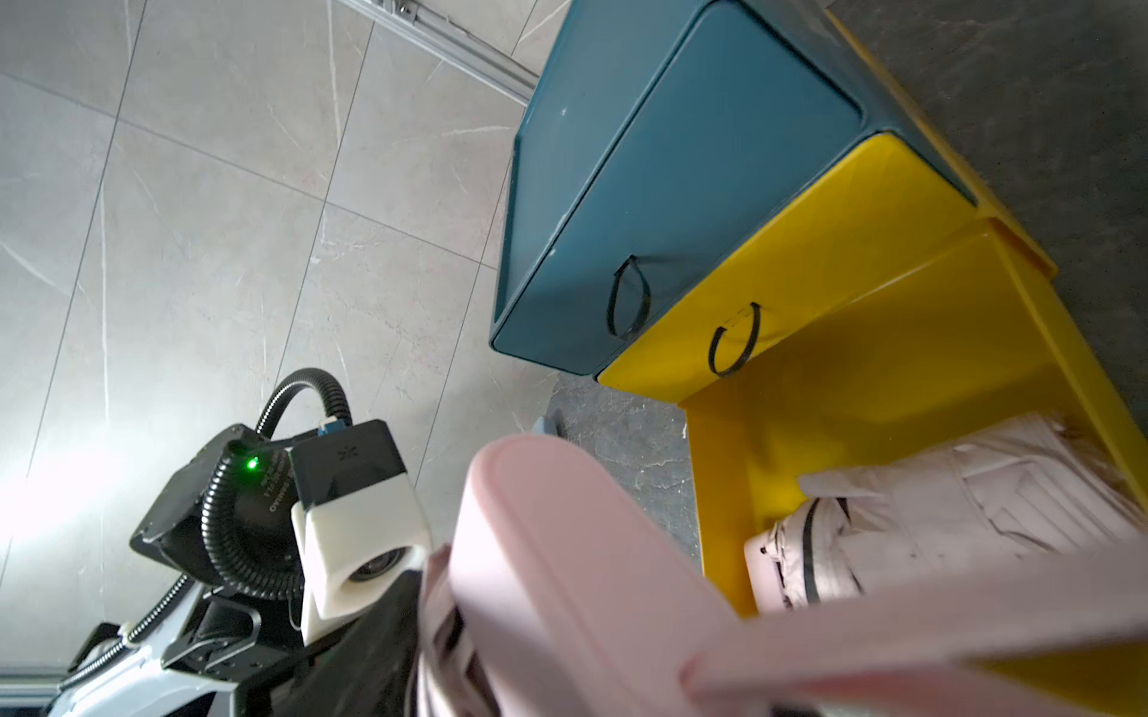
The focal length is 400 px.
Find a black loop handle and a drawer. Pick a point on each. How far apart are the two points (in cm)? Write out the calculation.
Black loop handle: pixel (743, 359), depth: about 21.3 cm
Drawer: pixel (739, 128), depth: about 13.8 cm
Offset in the image plane: about 8.3 cm
Depth offset = 21.3 - 13.8 = 7.5 cm
Total distance = sqrt(offset in the image plane^2 + depth offset^2) = sqrt(8.3^2 + 7.5^2) = 11.2 cm
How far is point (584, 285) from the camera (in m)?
0.20
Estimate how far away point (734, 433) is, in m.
0.32
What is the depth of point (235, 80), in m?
0.56
